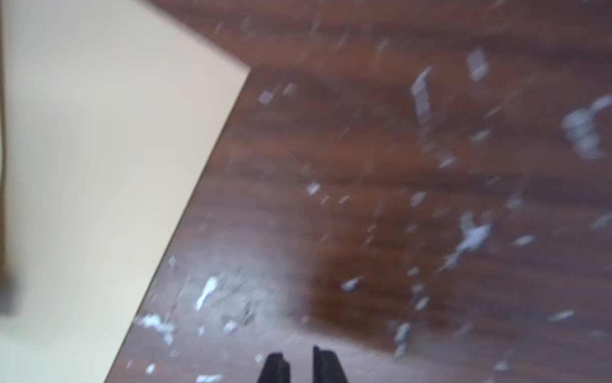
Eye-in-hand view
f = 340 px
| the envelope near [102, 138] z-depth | 0.126m |
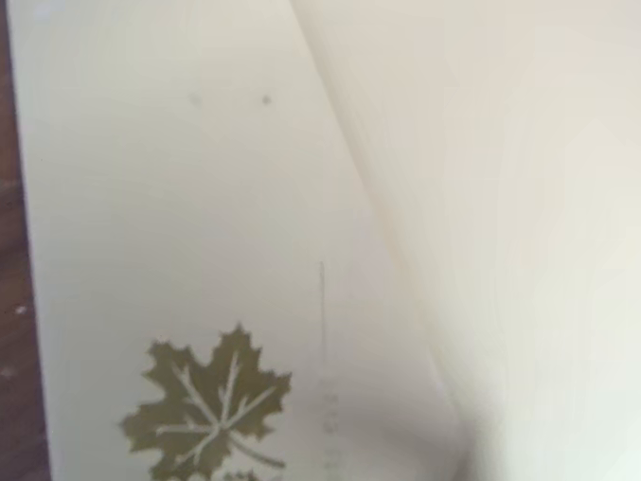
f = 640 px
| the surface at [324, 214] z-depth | 0.095m |
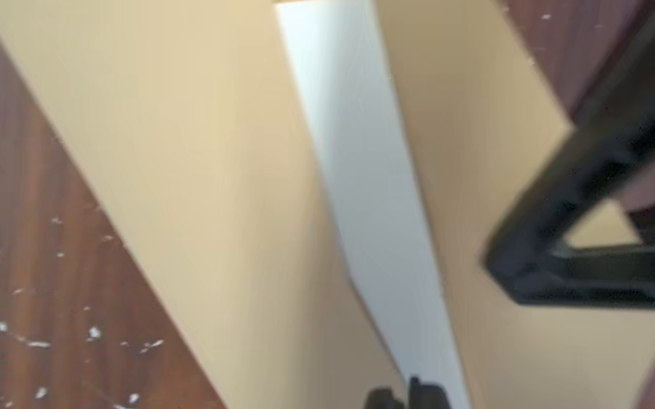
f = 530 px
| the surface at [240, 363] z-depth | 0.248m |
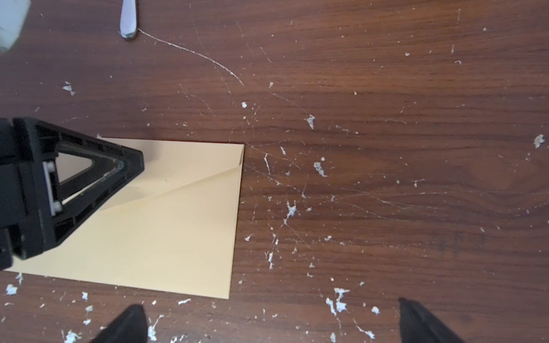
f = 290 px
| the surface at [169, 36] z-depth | 0.299m |
